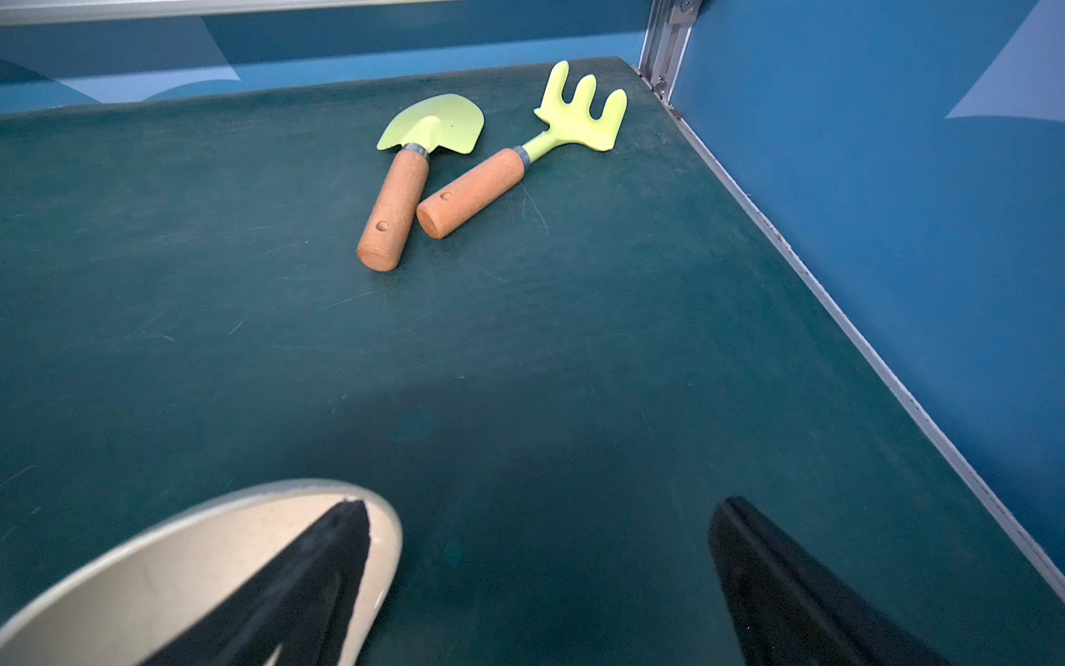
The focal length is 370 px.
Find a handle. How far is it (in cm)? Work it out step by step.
Pixel: (386, 232)
Opposite edges: (376, 200), (414, 215)
Apparent span = √((414 − 376)² + (215 − 200)²) = 41 px
True span ≈ 2.6 cm
Depth = focal length × true span ÷ apparent span = 370 × 2.6 ÷ 41 = 23.5 cm
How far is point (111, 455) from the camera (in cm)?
17.1
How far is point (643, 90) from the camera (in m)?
0.388
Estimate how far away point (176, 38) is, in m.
0.314
